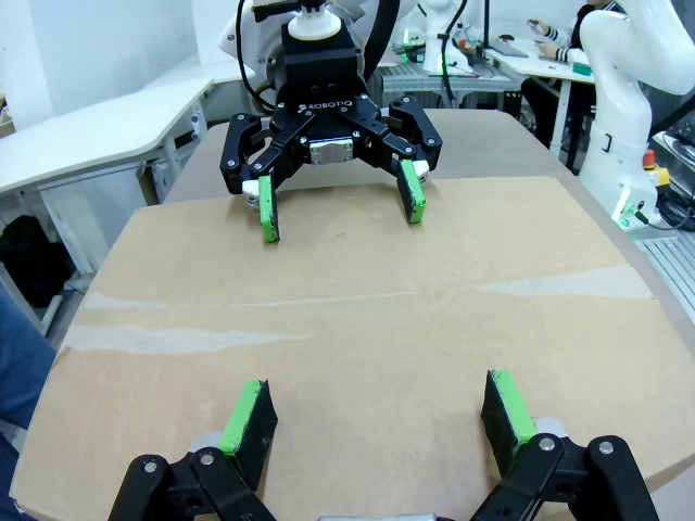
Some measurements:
sensor-to-spot at (60, 113) distance: 1206 mm
the spot at (138, 340) depth value: 179 mm
how much farther the spot at (642, 243) is than the spot at (113, 493): 476 mm
3D dist the spot at (60, 113) to the spot at (71, 497): 1679 mm
Distance (the spot at (113, 493), the spot at (131, 312)): 107 mm
